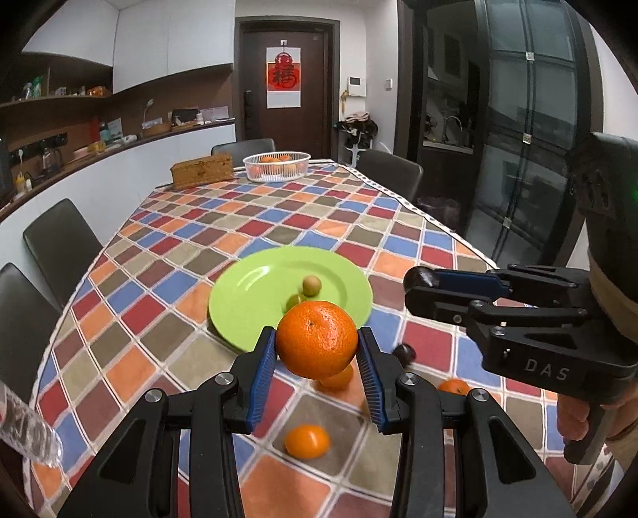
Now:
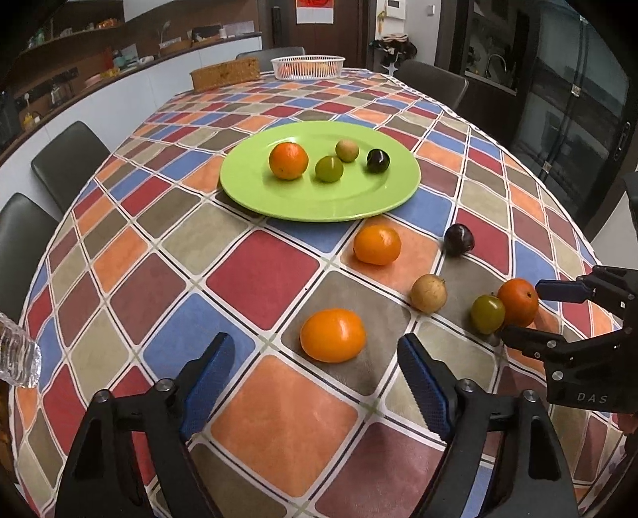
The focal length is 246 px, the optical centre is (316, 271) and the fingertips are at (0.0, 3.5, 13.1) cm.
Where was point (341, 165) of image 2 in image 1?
[306, 301]
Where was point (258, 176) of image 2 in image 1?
[240, 312]
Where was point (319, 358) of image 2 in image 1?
[299, 456]
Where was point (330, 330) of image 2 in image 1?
[305, 438]
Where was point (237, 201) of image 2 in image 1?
[226, 339]
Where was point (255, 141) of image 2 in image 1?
[234, 273]
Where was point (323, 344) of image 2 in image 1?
[301, 446]
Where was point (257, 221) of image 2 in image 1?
[243, 355]
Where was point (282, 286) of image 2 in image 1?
[268, 407]
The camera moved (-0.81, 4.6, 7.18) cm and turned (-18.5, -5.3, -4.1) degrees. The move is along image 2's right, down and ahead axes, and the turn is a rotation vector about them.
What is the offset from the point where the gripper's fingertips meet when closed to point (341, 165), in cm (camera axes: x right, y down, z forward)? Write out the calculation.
Same point in image 1: (306, 301)
Lens distortion: too large to triangulate
Depth by eye ≈ 23.3 cm
Right of the camera ≈ 2.6 cm
Down from the camera ≈ -10.7 cm
Offset = (right, down, depth) - fingertips = (2.6, -10.7, 23.3) - (0.0, 3.5, 13.1) = (2.6, -14.2, 10.2) cm
Would the fingertips close on that exact spot? no
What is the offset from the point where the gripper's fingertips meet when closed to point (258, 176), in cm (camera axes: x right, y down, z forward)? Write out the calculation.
Same point in image 1: (240, 312)
Lens distortion: too large to triangulate
Depth by eye ≈ 24.5 cm
Right of the camera ≈ -6.2 cm
Down from the camera ≈ -10.1 cm
Offset = (right, down, depth) - fingertips = (-6.2, -10.1, 24.5) - (0.0, 3.5, 13.1) = (-6.2, -13.6, 11.4) cm
Would the fingertips close on that exact spot? no
